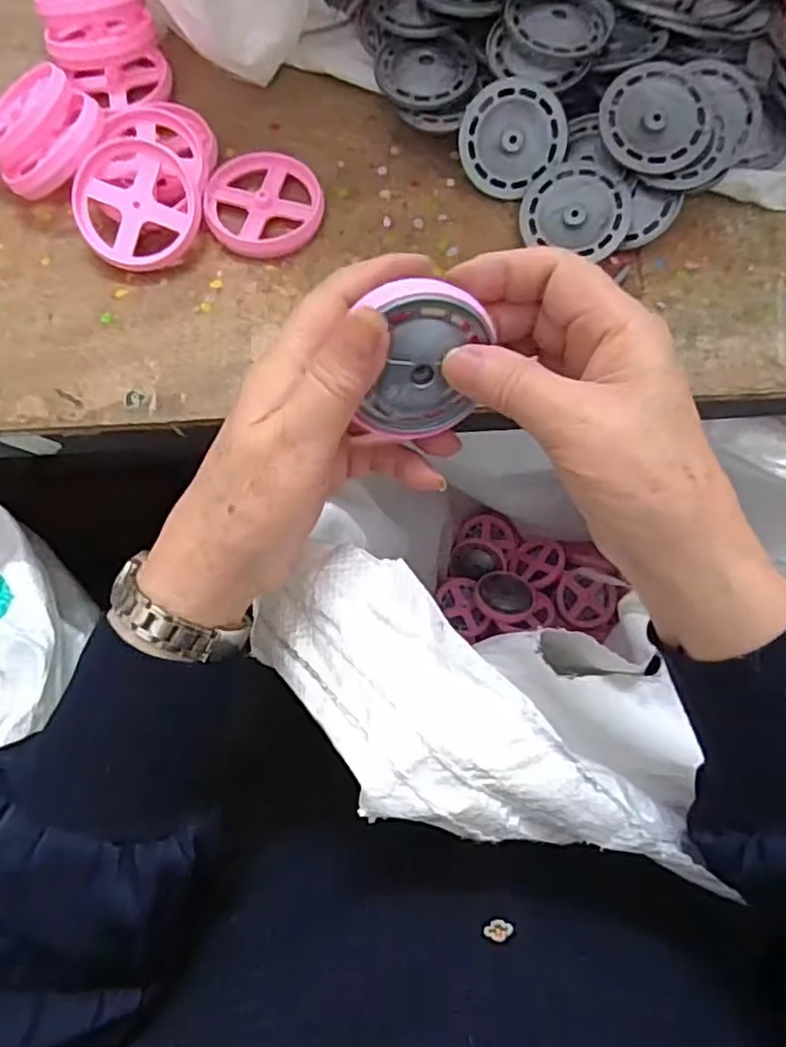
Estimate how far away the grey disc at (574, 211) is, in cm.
36.9
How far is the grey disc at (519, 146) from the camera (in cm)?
37.3
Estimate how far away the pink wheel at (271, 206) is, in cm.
37.5
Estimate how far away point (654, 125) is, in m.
0.35
